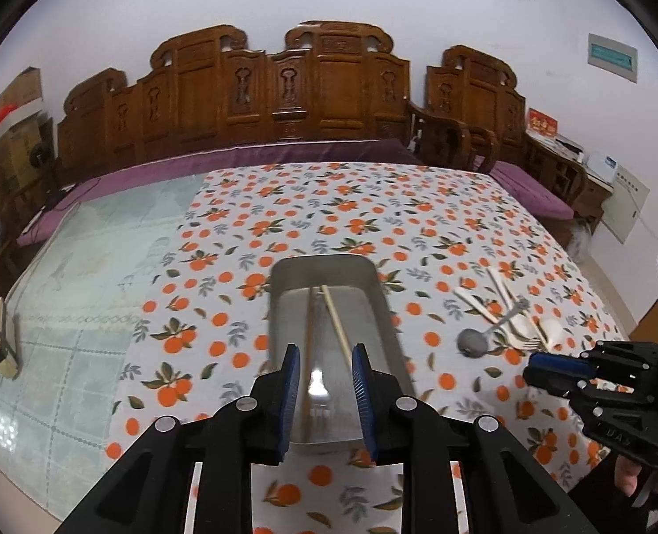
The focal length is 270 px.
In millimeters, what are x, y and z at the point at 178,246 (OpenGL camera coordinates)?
(-256, 38, -413)

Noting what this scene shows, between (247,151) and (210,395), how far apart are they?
1090 mm

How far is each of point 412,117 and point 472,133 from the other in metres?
0.403

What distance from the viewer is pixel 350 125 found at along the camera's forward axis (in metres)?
1.191

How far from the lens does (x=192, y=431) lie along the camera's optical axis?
0.062 meters

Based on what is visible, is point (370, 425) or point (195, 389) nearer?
point (370, 425)

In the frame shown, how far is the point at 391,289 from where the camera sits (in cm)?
35.8

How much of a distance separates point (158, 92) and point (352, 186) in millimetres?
1233

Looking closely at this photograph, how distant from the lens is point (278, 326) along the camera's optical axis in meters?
0.306

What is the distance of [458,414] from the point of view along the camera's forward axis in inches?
9.02

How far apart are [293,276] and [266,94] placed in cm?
115.1

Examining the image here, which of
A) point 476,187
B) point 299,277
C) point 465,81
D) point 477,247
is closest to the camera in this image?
point 299,277

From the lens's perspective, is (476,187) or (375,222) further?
(476,187)

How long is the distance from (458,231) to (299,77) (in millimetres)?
1089

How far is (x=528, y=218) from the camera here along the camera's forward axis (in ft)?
1.828

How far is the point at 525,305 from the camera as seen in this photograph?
32.7 cm

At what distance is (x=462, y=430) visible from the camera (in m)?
0.064

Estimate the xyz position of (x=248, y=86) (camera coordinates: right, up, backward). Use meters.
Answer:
(-0.376, 0.872, -1.049)

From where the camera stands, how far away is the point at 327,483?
182 millimetres

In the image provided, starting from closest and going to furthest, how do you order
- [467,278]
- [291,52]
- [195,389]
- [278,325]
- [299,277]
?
[195,389] → [278,325] → [299,277] → [467,278] → [291,52]

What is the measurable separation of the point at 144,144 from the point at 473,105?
69.93 inches

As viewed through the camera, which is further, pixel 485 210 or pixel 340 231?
pixel 485 210

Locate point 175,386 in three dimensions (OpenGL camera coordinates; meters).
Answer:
(-0.167, -0.127, -0.240)
